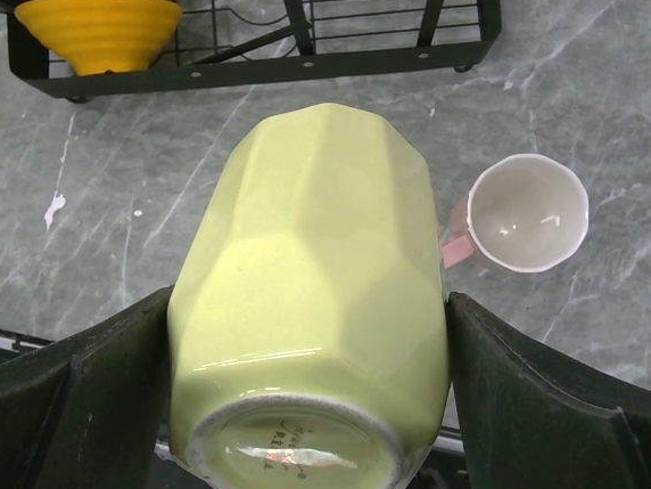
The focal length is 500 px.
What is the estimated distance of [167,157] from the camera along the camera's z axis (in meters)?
0.469

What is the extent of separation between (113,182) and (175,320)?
40.0cm

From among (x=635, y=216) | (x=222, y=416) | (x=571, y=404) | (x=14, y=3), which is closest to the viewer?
(x=571, y=404)

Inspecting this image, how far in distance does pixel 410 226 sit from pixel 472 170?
34.7 centimetres

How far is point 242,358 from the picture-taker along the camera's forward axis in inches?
3.89

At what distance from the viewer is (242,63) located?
0.412 metres

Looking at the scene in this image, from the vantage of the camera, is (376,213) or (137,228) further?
(137,228)

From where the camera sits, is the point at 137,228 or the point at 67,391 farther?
the point at 137,228

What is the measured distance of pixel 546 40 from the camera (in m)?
0.454

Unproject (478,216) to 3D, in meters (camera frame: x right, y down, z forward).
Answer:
(0.132, -0.025, 0.425)

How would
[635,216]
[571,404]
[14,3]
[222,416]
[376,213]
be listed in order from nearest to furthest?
1. [571,404]
2. [222,416]
3. [376,213]
4. [14,3]
5. [635,216]

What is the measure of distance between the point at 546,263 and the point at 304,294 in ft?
0.904

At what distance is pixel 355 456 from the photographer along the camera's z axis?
0.112 meters

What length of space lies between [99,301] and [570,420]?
18.45 inches

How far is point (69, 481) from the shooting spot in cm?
8.7

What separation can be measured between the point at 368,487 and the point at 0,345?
478 millimetres

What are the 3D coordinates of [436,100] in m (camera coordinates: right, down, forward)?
(0.103, -0.134, 0.457)

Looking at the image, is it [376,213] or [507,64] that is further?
[507,64]

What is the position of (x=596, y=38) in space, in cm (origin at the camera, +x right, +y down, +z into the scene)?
(25.3, -19.2, 45.1)

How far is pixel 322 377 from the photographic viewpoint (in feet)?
0.319

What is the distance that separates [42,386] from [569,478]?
0.081 m

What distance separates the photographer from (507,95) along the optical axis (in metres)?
0.453

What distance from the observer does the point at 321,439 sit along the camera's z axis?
0.109 meters
